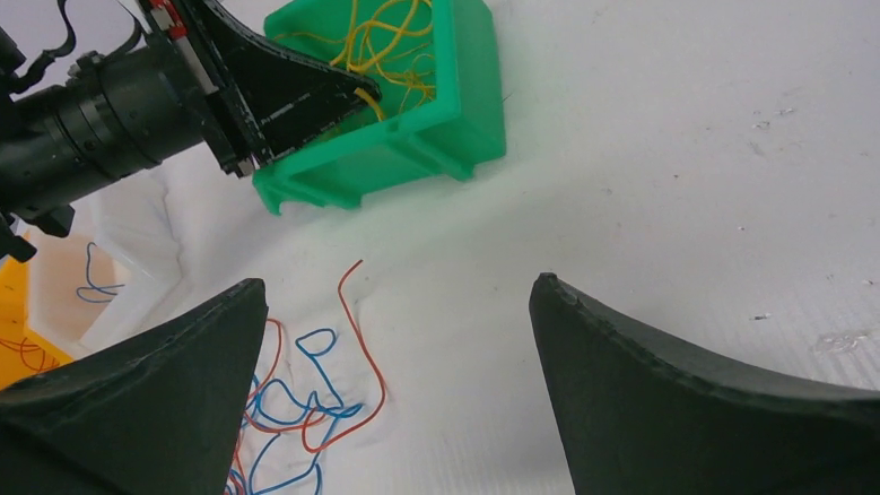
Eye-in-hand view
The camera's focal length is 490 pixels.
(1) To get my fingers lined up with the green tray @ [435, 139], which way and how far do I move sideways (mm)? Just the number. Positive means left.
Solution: -19
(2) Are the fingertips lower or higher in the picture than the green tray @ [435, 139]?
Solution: lower
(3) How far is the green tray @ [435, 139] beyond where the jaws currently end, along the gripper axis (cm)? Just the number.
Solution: 12.2
